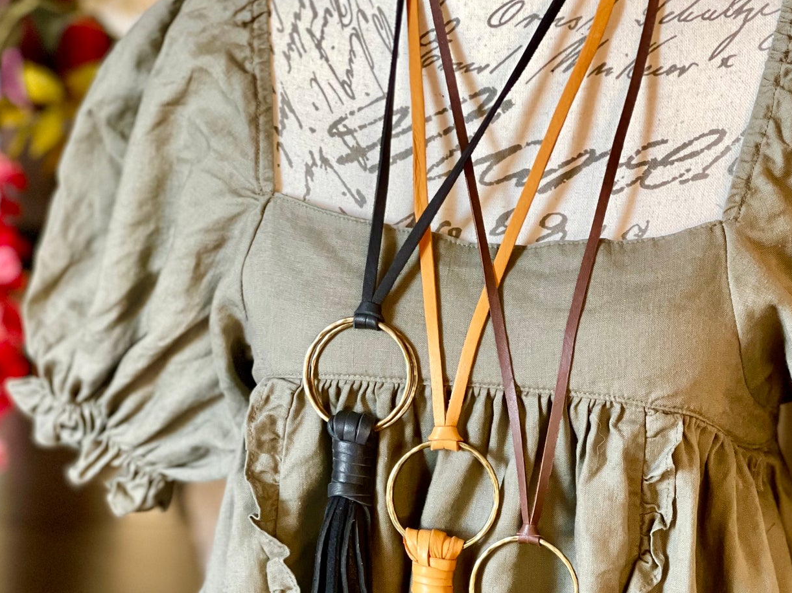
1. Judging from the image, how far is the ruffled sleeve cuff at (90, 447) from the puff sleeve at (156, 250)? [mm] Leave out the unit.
131
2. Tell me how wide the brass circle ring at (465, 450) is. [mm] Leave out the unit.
57
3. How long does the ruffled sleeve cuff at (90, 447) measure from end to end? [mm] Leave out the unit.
125
